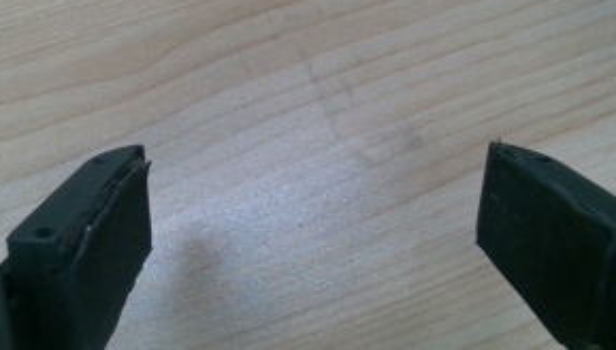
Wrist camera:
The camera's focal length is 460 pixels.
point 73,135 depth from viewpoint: 13.6 centimeters
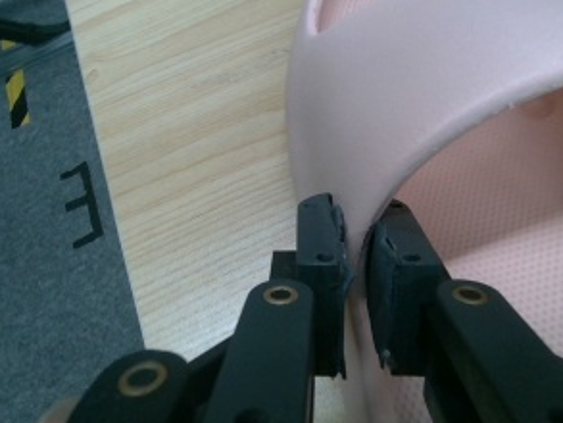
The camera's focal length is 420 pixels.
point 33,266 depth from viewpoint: 88.8 centimeters
